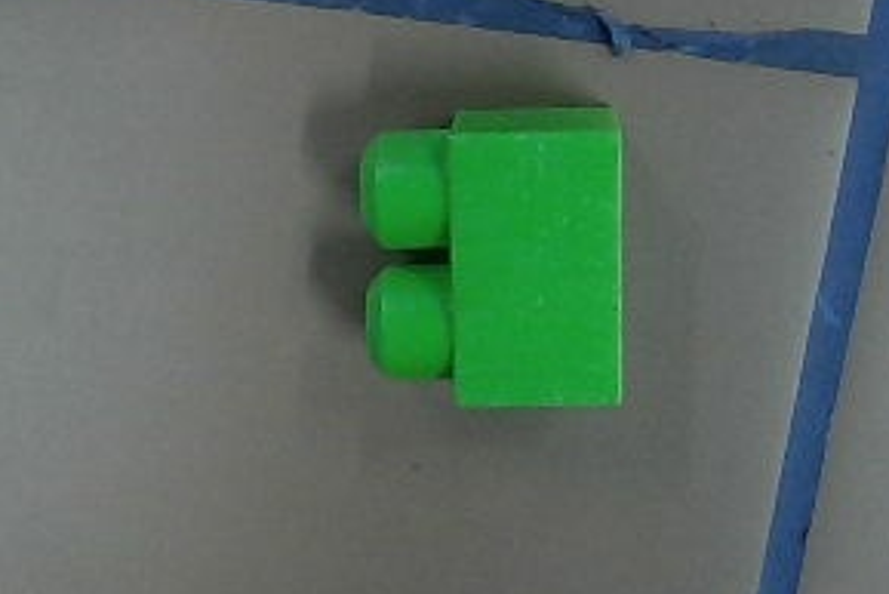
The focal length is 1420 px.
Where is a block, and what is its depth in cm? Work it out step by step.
Location: (509, 198)
Edges: (492, 112), (492, 404)
Size in the image = 404 − 112 = 292 px
Physical size ≈ 6.5 cm
Depth = focal length × physical size ÷ size in the image = 1420 × 6.5 ÷ 292 = 31.6 cm
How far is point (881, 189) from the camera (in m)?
0.335
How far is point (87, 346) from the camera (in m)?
0.351
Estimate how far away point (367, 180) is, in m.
0.315
